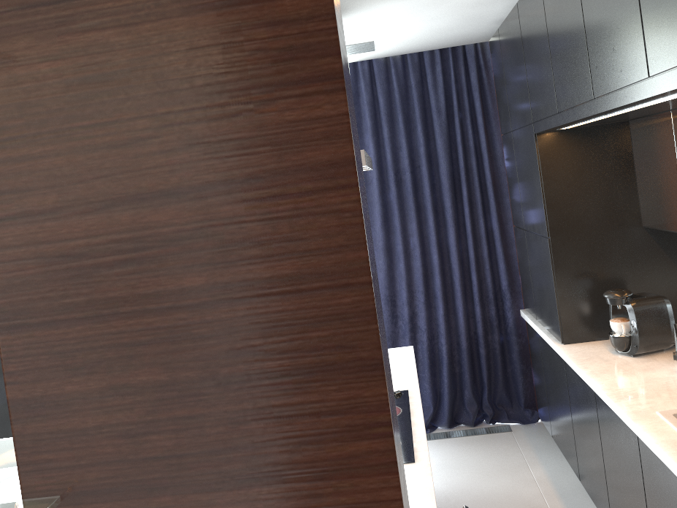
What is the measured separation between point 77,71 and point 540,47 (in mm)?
2834

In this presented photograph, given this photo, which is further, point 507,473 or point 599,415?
point 507,473

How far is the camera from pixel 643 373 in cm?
282

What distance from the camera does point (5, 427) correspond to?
339 centimetres

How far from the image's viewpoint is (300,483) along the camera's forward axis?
0.47 metres

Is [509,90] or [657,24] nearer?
[657,24]

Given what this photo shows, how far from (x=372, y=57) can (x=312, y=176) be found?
3.95 meters

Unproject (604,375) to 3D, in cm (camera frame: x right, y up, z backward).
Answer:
(116, -53, -287)

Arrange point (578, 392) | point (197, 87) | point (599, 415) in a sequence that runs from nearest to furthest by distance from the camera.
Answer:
point (197, 87), point (599, 415), point (578, 392)

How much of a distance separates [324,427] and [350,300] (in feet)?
0.30

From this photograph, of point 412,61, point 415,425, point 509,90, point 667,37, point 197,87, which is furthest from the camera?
point 412,61

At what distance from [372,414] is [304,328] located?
76mm

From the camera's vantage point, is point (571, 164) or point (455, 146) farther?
point (455, 146)

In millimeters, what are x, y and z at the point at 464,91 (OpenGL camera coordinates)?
(846, 1088, -4239)

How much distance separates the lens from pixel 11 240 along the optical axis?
46 centimetres

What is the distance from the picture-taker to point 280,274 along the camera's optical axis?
45cm

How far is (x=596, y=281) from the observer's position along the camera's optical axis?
11.0 ft

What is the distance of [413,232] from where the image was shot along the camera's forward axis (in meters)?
4.37

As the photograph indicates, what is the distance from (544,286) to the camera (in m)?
3.61

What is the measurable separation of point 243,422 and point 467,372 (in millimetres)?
4119

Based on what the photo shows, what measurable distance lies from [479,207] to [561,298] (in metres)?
1.11

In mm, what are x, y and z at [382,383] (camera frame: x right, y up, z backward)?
(30, -89, -455)

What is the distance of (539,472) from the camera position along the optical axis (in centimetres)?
371
